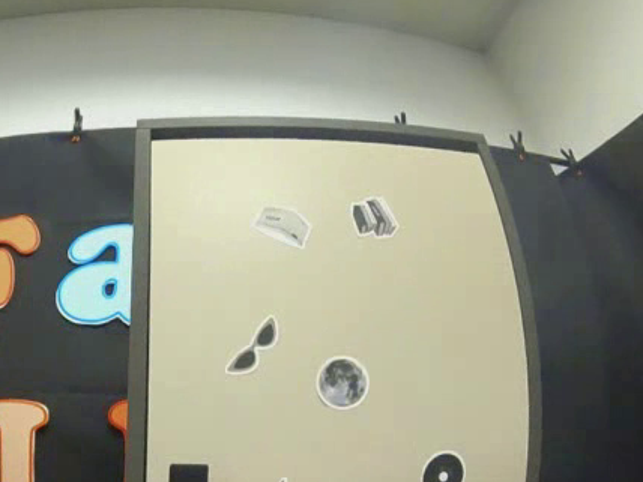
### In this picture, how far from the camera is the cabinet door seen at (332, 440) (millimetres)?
361 millimetres

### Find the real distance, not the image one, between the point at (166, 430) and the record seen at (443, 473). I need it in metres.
0.248 metres

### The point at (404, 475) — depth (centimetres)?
36.2 centimetres

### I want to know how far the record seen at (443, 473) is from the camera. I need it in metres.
0.370 metres

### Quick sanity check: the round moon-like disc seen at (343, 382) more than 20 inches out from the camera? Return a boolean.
False

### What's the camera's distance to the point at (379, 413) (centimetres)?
38.1 centimetres

